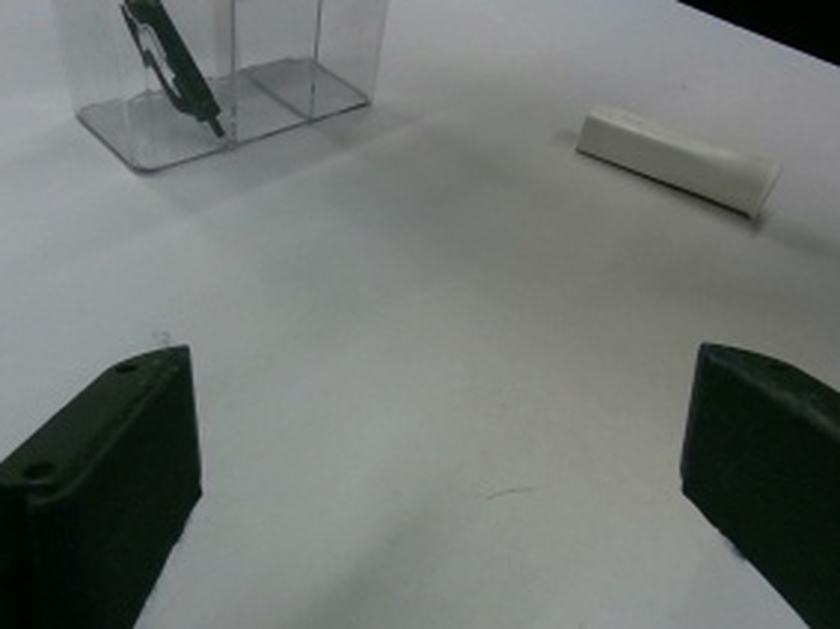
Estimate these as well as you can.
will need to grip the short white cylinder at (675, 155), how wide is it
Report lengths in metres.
About 0.02 m
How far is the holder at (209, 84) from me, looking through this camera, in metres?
About 0.24 m
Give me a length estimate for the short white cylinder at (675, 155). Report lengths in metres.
About 0.09 m
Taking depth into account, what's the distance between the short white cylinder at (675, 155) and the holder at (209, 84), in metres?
About 0.21 m
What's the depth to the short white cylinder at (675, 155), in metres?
About 0.30 m
